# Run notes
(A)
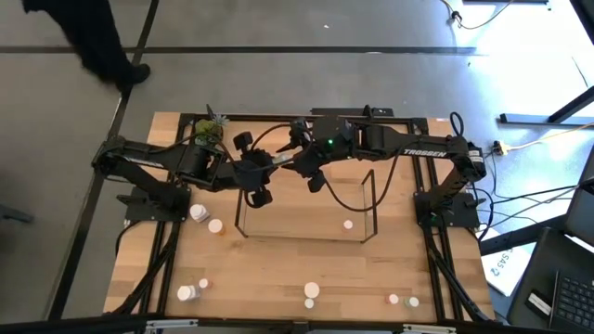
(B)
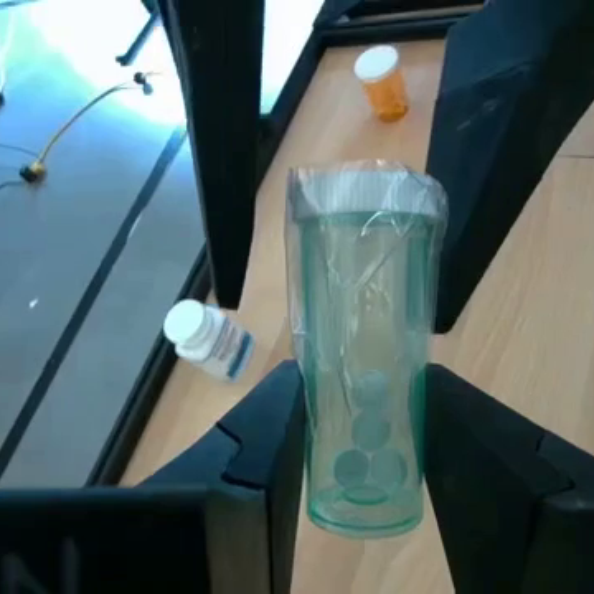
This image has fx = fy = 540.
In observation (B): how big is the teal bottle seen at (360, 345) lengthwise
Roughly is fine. 6 centimeters.
